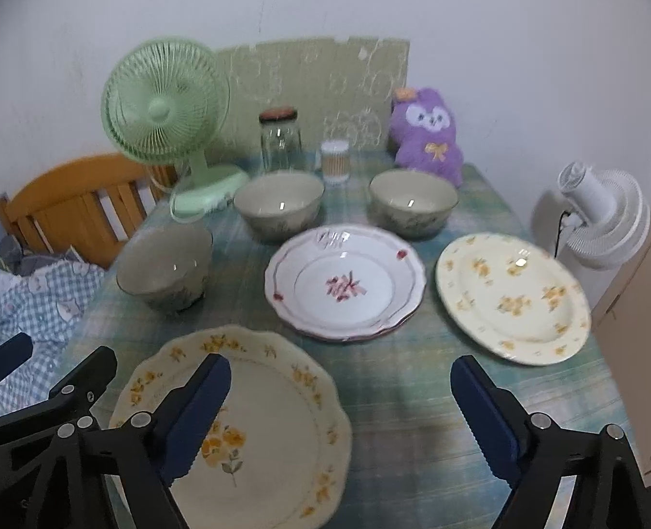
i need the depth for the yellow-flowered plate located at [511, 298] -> 0.310 m.
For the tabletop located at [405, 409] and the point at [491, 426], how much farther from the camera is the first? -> 0.163 m.
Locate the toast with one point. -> Can't see any toast.
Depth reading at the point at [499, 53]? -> 0.446 m.
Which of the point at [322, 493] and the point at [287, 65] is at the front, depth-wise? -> The point at [322, 493].
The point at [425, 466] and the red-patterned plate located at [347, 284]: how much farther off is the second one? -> 0.153 m.
